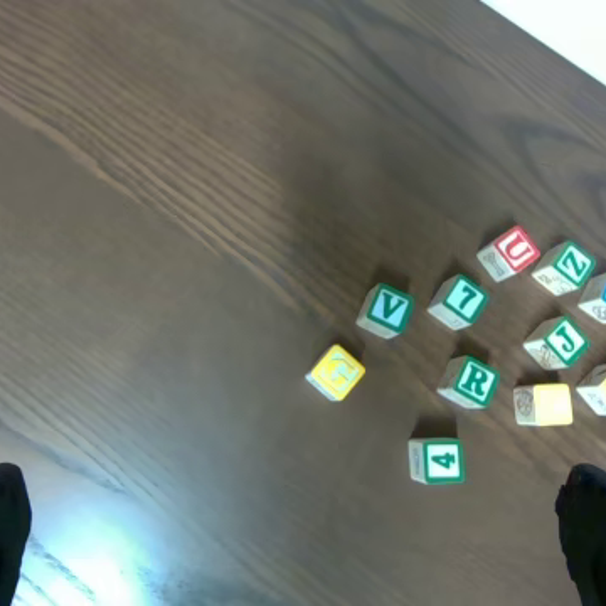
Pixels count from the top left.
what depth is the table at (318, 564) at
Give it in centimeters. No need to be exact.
40

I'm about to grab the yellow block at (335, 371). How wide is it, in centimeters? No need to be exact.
3

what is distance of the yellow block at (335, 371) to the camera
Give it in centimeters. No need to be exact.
39

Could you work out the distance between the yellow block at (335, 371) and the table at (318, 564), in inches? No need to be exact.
6

